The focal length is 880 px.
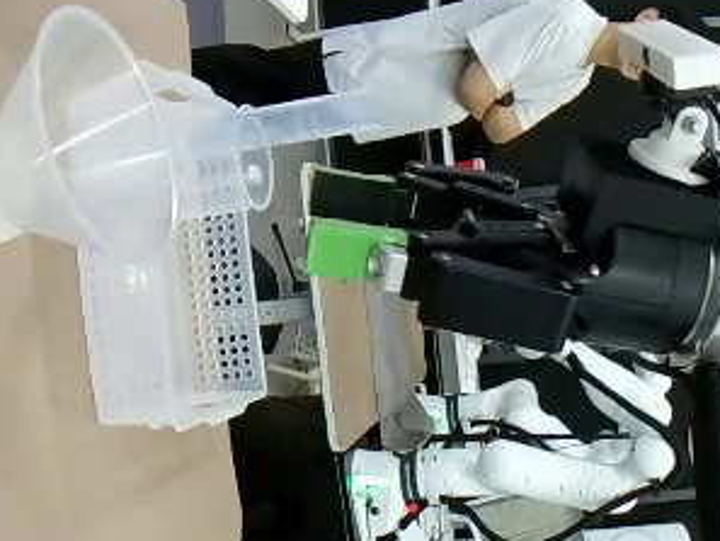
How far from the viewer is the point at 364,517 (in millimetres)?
1858

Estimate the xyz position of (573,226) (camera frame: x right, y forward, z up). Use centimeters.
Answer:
(9.1, 36.9, 2.0)

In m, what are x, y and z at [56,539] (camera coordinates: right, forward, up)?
(-0.221, 0.582, -0.183)

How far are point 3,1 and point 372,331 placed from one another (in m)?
1.607

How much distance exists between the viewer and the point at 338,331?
6.143 ft

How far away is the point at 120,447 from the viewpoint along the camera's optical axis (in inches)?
27.38

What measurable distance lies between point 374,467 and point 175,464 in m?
1.144

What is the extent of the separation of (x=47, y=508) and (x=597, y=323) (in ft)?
1.358

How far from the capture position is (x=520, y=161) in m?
4.697

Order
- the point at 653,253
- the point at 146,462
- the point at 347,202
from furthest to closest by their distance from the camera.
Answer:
the point at 146,462 → the point at 347,202 → the point at 653,253

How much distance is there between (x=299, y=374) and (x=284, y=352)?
92mm

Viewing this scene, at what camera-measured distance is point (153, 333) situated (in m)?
0.649

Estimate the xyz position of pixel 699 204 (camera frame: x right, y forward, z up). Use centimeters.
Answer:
(14.3, 35.4, 3.0)

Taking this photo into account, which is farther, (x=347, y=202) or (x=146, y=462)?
(x=146, y=462)

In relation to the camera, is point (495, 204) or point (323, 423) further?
point (323, 423)

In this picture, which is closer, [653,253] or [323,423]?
[653,253]

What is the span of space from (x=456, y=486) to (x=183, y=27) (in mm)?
1219

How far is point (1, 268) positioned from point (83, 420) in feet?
0.473

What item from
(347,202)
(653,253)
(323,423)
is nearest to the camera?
(653,253)

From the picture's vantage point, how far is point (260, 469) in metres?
1.926

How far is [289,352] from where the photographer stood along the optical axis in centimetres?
284.4

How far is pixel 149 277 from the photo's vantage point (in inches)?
25.88

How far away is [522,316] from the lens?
0.330 meters
